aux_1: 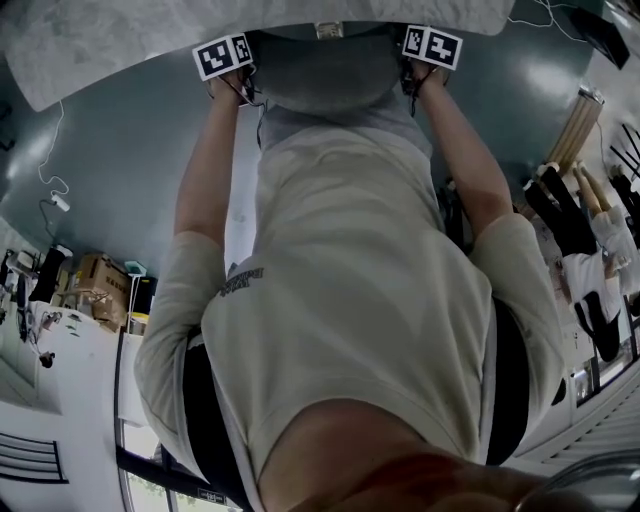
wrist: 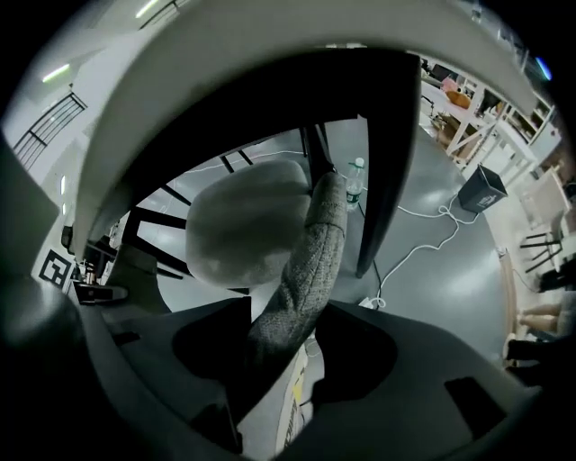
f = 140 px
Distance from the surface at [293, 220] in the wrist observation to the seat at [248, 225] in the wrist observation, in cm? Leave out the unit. 8.9
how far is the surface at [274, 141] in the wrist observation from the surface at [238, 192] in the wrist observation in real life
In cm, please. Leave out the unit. 115.3
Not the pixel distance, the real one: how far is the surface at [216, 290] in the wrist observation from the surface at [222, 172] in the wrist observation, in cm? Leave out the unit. 106.1
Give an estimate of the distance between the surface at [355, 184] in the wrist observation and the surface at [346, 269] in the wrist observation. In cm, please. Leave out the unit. 40.7
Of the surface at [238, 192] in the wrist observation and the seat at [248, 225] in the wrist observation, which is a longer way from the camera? surface at [238, 192] in the wrist observation
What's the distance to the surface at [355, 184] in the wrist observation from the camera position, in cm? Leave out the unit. 54.2
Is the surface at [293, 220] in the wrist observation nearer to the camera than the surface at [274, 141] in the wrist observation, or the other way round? surface at [293, 220] in the wrist observation
